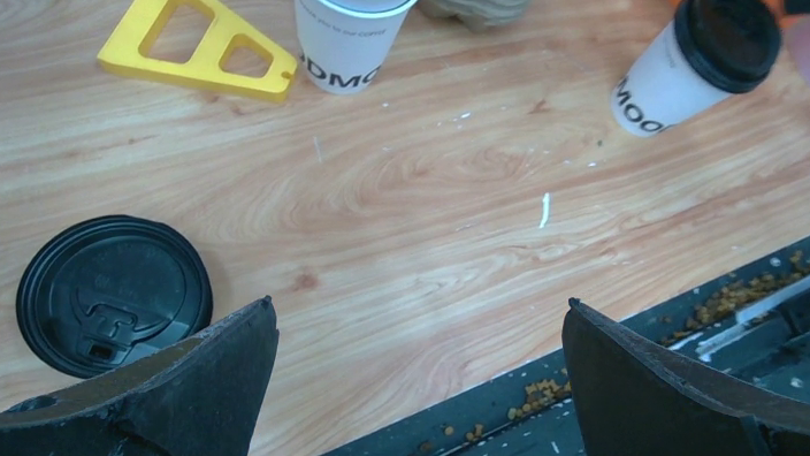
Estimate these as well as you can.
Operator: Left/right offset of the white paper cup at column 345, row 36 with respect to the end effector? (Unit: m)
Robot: left 0.051 m
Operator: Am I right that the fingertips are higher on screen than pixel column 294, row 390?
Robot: yes
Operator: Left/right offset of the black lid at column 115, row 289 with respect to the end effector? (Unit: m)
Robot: left 0.175 m
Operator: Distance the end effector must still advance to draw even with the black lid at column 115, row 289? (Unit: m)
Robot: 0.080 m
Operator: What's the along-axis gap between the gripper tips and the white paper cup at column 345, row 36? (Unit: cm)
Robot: 23.3 cm
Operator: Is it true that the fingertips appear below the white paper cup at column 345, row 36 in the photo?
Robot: yes
